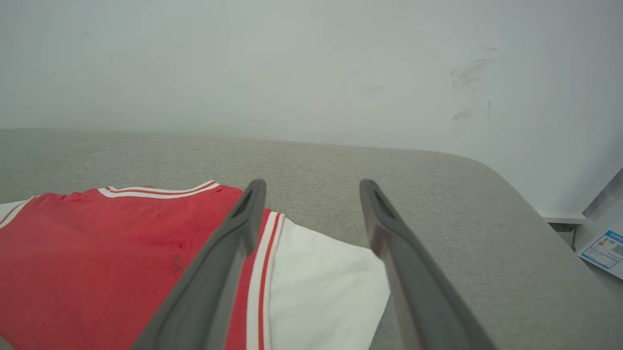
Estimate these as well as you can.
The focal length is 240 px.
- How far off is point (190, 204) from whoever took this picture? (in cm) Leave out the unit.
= 25.8
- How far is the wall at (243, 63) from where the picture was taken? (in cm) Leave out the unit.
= 51.2
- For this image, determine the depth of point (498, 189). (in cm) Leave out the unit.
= 35.9
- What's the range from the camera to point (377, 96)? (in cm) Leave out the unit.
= 53.6
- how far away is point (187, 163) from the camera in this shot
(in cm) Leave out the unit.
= 34.9
